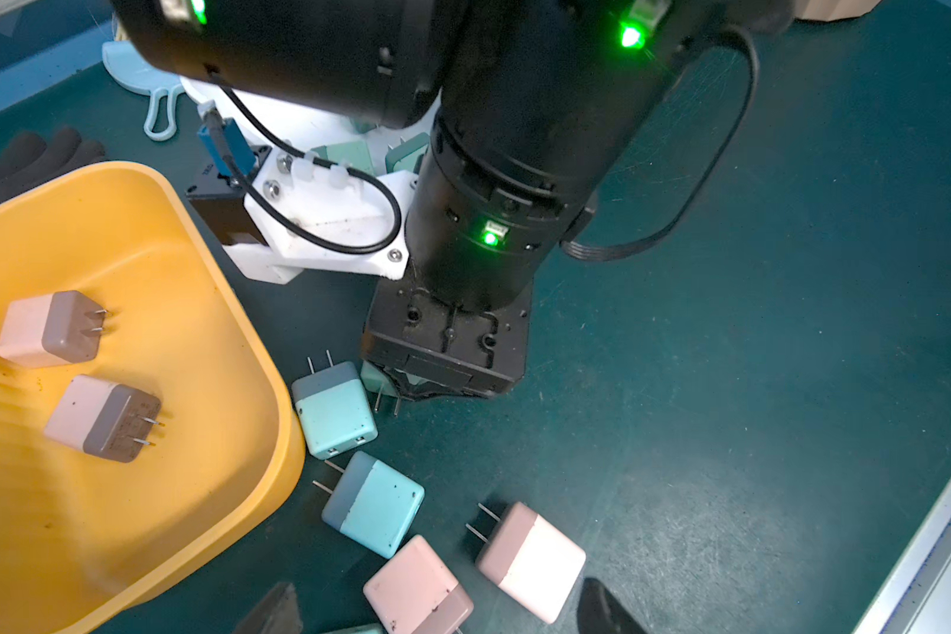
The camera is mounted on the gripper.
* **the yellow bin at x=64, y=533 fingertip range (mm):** 251
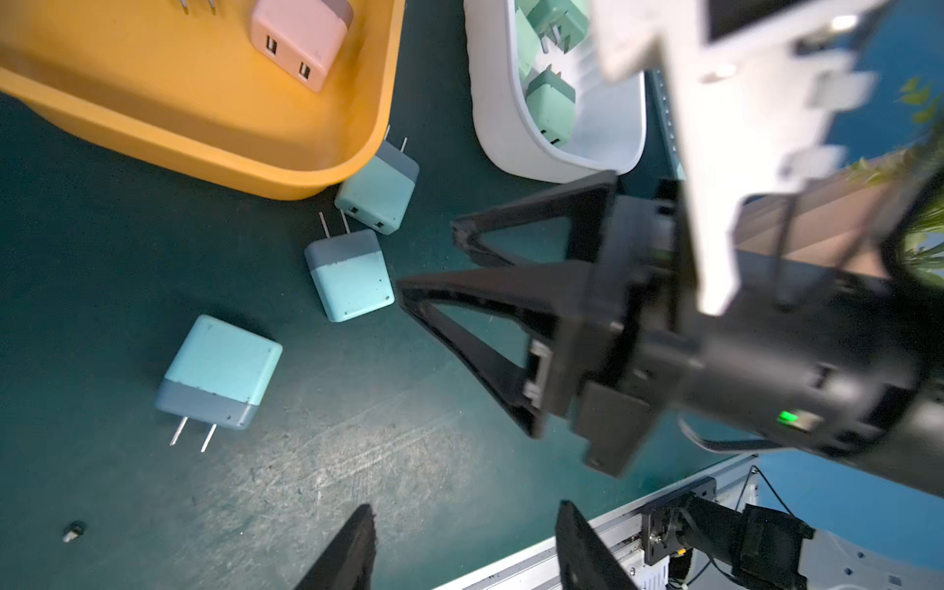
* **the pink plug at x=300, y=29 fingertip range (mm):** 228
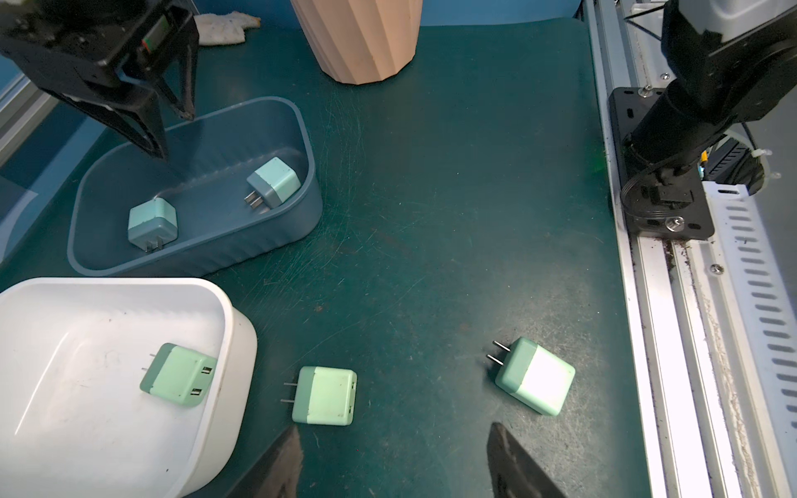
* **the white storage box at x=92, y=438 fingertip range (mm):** 321
